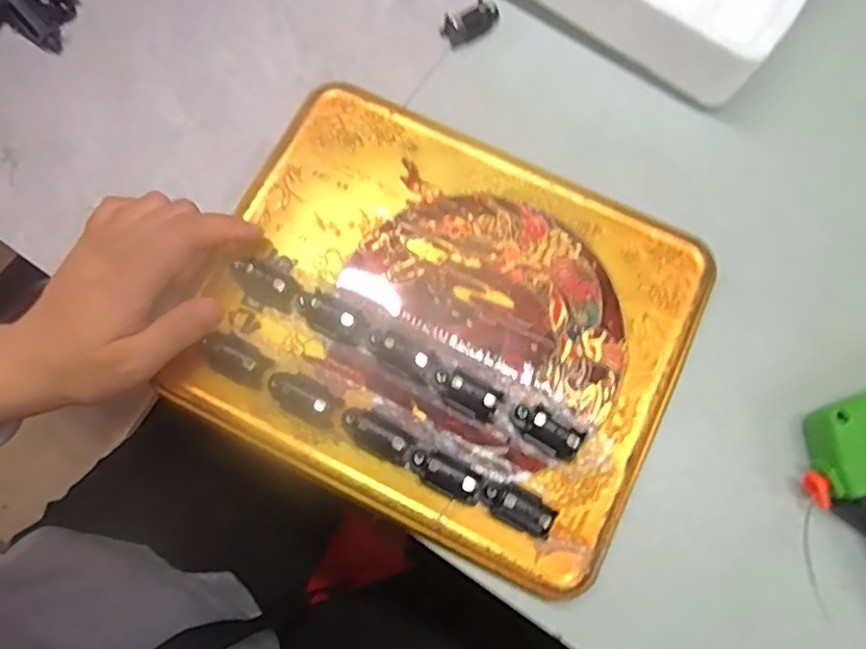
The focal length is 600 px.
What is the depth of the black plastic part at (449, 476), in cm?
28.4
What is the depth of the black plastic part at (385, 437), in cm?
28.1
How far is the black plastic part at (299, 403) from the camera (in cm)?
28.6
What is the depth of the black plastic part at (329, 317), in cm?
29.5
